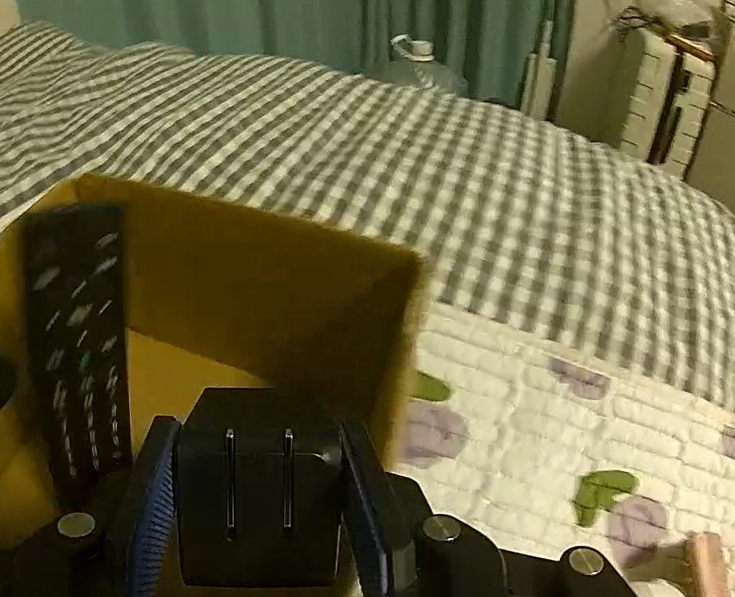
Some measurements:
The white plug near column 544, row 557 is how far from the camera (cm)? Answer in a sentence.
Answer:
I don't see the white plug anywhere in the frame.
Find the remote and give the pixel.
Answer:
column 79, row 341
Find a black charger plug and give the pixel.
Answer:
column 260, row 503
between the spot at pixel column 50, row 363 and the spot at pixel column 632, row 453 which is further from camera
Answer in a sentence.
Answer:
Between the spot at pixel column 50, row 363 and the spot at pixel column 632, row 453, the greater distance from the camera belongs to the spot at pixel column 632, row 453.
